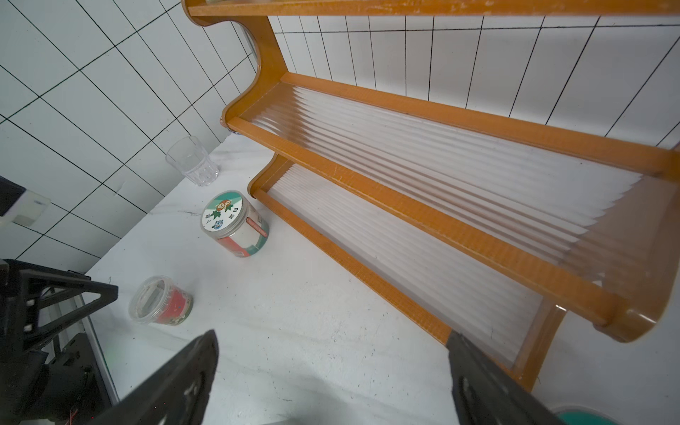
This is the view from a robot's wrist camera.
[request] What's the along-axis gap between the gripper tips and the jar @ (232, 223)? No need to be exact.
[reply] 269 millimetres
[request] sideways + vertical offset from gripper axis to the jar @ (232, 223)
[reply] left by 159 millimetres, down by 97 millimetres
